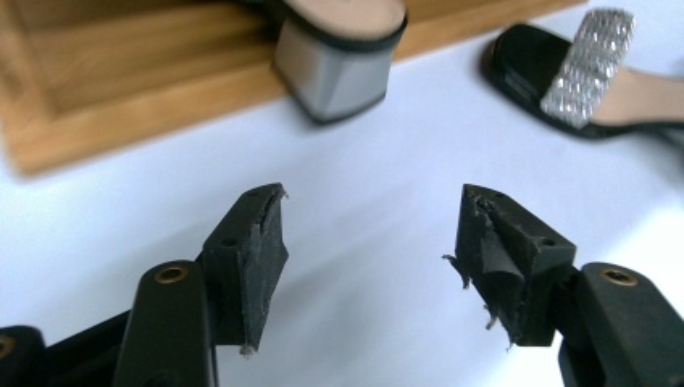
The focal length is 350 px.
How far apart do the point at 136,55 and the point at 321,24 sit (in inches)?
4.26

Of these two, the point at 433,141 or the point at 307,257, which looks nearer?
the point at 307,257

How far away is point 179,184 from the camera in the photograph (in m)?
0.165

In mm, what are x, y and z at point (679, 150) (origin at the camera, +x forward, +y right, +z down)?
(270, 262, -33)

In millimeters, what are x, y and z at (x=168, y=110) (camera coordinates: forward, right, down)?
(170, -85, -41)

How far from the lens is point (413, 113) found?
22.1 cm

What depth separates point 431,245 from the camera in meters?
0.182

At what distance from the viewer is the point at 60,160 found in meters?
0.150

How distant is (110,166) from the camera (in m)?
0.161

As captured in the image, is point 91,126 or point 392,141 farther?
point 392,141

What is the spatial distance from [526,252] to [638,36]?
39.9 cm

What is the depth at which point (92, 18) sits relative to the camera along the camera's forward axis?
0.623 feet

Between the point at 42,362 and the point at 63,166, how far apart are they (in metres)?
0.129

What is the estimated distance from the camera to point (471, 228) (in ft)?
0.307

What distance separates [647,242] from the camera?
0.219 meters

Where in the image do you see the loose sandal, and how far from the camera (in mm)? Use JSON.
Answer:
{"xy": [589, 73], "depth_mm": 217}

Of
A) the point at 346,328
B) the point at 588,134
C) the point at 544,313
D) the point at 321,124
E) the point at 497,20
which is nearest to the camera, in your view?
the point at 544,313
